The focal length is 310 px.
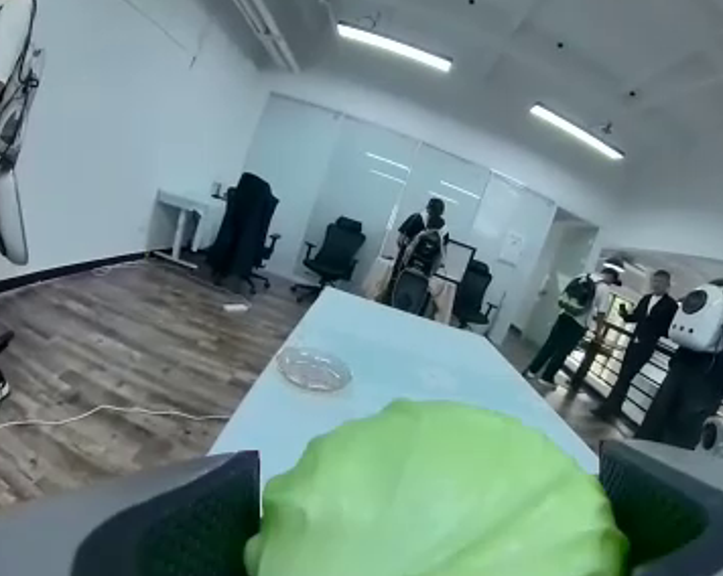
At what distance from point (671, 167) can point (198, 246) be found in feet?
19.47

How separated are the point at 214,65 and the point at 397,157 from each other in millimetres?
2468

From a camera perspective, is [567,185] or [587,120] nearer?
[587,120]

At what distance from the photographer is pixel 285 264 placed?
4281 mm

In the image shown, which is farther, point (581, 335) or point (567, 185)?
point (567, 185)

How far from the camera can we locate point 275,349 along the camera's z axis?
2243 mm

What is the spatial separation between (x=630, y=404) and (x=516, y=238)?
283.4cm

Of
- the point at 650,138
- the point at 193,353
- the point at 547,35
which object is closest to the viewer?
the point at 193,353

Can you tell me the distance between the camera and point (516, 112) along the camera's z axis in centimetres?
372.4

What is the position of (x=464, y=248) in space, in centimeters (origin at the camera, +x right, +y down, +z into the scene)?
(111.3, -44.9, 321.8)

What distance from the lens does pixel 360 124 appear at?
3.96 m

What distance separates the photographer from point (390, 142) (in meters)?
3.98

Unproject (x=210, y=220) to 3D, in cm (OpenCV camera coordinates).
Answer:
(-165.1, -73.5, 326.3)

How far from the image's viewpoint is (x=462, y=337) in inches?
49.73

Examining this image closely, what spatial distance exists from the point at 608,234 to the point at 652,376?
2.35 meters

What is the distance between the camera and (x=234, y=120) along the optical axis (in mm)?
3693

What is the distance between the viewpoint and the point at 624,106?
2622mm

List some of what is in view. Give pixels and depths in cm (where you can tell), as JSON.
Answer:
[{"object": "cabbage", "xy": [439, 574]}, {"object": "dish", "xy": [317, 372], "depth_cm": 62.5}]
